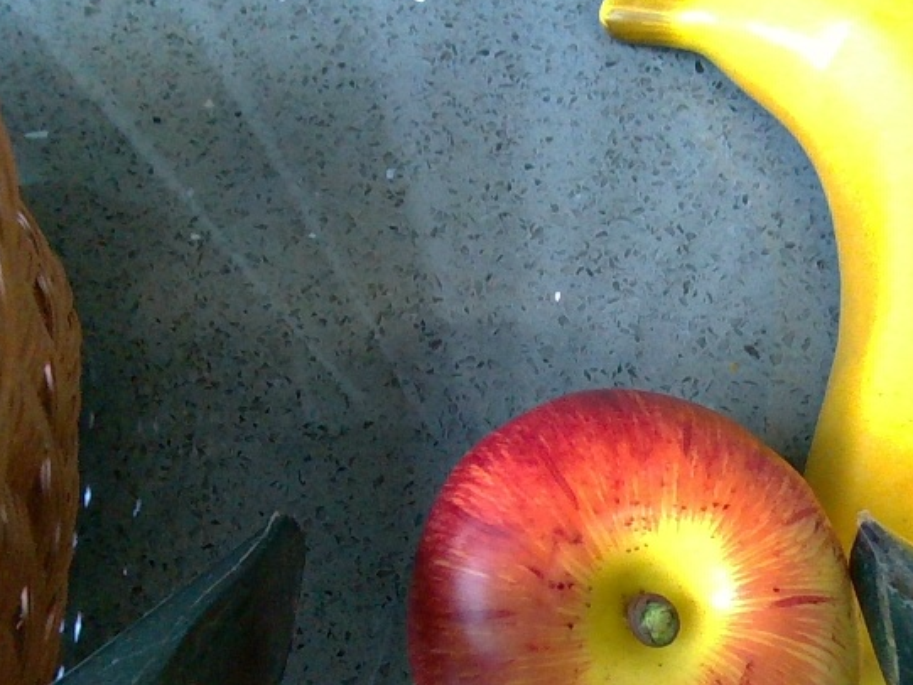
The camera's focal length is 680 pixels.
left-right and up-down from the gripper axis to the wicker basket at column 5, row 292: 83 mm to the left; 34 mm up
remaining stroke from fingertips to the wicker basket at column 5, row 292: 16 mm
